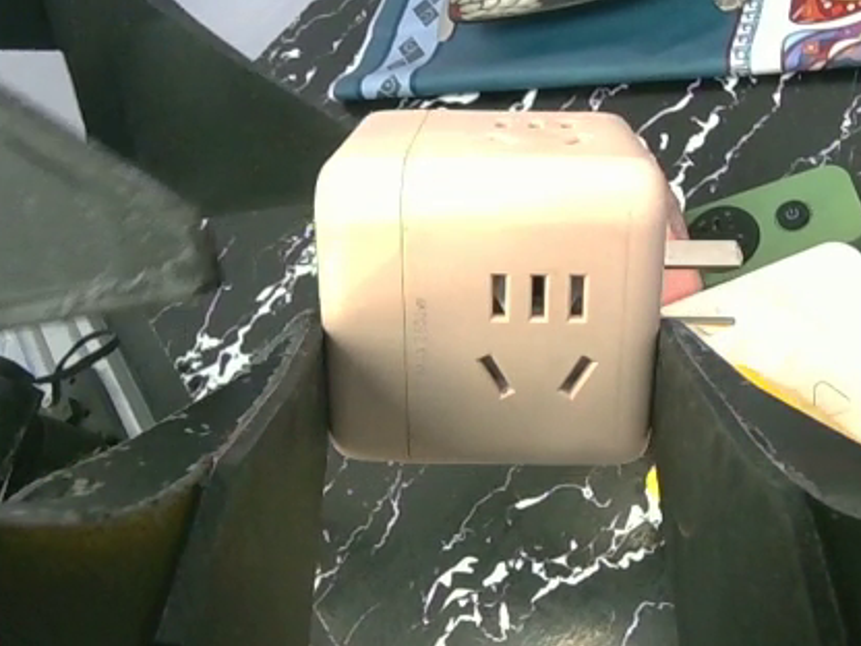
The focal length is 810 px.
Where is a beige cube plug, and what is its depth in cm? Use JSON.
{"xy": [491, 243], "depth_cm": 12.9}
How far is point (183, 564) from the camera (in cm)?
7.0
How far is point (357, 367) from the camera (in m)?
0.134
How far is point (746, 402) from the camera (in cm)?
10.2
